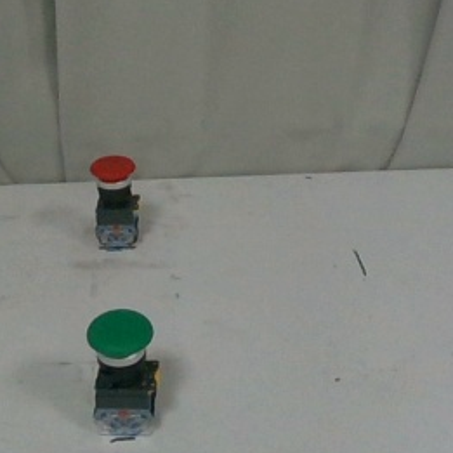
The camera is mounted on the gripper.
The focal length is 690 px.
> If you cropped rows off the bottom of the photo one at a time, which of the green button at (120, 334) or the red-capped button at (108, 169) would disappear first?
The green button.
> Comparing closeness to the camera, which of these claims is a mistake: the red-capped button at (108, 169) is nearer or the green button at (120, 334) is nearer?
The red-capped button is nearer.
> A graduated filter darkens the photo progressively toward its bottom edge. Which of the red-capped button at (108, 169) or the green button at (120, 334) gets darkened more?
The green button.
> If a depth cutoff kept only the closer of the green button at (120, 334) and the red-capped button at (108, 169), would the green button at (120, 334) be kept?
Yes.
